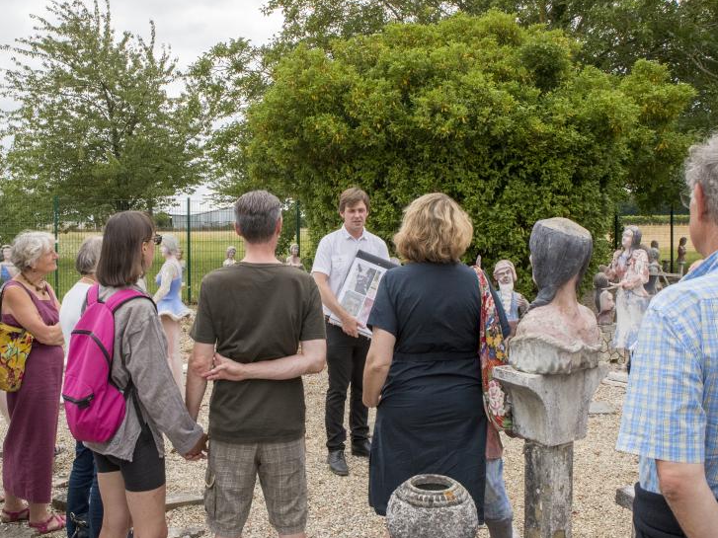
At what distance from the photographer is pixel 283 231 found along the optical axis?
50.2 ft

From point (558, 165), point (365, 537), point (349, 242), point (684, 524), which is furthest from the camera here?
point (558, 165)

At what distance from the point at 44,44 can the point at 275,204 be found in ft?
64.1

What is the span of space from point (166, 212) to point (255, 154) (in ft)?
14.9

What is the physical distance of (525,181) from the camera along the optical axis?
9.53 metres

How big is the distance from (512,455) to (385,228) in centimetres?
457

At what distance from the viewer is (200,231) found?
1505cm

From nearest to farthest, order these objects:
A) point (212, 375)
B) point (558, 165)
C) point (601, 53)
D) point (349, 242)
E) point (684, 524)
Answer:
point (684, 524) → point (212, 375) → point (349, 242) → point (558, 165) → point (601, 53)

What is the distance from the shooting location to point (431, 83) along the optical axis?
9.21 metres

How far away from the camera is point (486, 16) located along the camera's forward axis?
35.6 ft

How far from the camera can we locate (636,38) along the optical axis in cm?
1438

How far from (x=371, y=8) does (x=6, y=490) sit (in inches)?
535

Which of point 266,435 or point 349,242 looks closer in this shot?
point 266,435

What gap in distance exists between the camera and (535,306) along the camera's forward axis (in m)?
3.09

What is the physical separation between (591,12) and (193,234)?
9.91 m

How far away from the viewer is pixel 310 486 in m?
5.04

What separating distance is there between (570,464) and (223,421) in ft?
5.51

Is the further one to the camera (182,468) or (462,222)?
(182,468)

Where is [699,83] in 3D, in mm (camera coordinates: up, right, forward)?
(4168, 7618, 14945)

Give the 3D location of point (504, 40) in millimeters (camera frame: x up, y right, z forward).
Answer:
(3734, 2367, 10749)

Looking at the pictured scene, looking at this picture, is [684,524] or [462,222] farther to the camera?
[462,222]

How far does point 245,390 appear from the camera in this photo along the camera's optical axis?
2.96 metres

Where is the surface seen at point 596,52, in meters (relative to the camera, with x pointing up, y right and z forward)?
(4.79, 5.23, 14.63)
